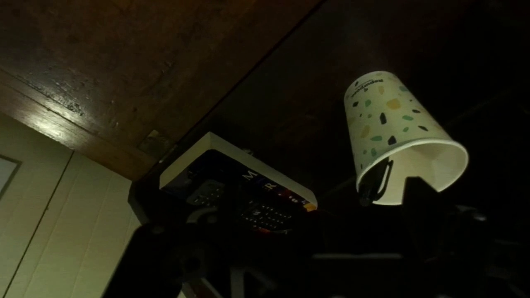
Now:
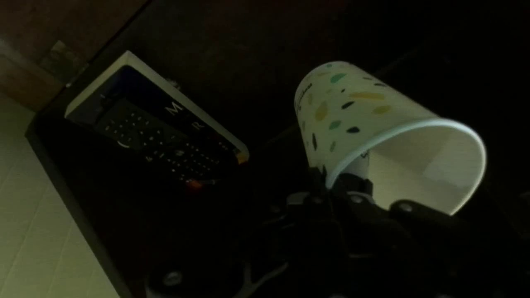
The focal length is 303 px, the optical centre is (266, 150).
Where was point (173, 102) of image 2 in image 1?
[249, 170]
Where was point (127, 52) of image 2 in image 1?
[209, 133]
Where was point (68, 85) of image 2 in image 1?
[160, 161]
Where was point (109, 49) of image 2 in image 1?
[194, 132]
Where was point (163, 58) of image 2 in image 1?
[238, 133]
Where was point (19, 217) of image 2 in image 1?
[113, 244]
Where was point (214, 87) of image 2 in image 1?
[284, 150]
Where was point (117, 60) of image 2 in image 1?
[200, 139]
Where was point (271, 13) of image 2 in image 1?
[337, 89]
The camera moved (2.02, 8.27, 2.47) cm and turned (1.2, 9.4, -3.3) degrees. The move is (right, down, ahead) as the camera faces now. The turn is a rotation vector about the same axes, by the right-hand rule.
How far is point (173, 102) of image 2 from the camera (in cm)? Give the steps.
Same point in image 1: (249, 170)
Lens distortion: small
Corrected for the turn = (249, 170) rotated by (-1.2, -9.4, 3.3) degrees = (197, 174)
Shift in y = 174 - 102 = 72 px
Pixels from centre = 174 - 150 = 24 px
Depth = (focal length * move down - pixels from centre * move ahead) / shift = (303 * 8.27 - 24 * 2.47) / 72 = (2505.81 - 59.28) / 72 = 2446.53 / 72 = 34.0 cm
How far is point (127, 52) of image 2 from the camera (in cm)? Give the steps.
Same point in image 1: (209, 133)
Lens distortion: small
Corrected for the turn = (209, 133) rotated by (-1.2, -9.4, 3.3) degrees = (156, 134)
Shift in y = 134 - 52 = 82 px
Pixels from centre = 134 - 150 = -16 px
Depth = (focal length * move down - pixels from centre * move ahead) / shift = (303 * 8.27 - (-16) * 2.47) / 82 = (2505.81 - (-39.52)) / 82 = 2545.33 / 82 = 31.0 cm
